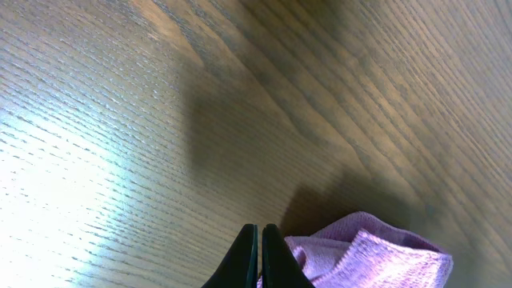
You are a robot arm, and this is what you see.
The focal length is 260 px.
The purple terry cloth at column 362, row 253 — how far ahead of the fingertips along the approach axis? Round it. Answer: 4 centimeters
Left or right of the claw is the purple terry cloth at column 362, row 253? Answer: right
